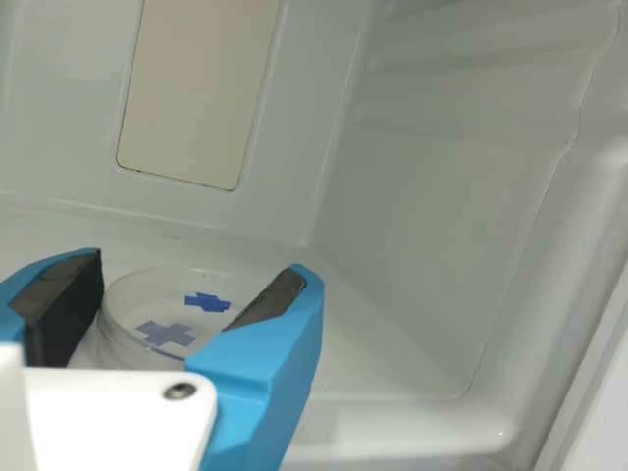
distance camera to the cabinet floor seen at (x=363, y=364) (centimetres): 23.3
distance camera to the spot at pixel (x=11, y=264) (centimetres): 24.3
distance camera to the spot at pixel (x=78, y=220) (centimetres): 33.6
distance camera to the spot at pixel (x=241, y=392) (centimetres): 7.2
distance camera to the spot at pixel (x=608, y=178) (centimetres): 17.8
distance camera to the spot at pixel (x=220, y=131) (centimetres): 37.8
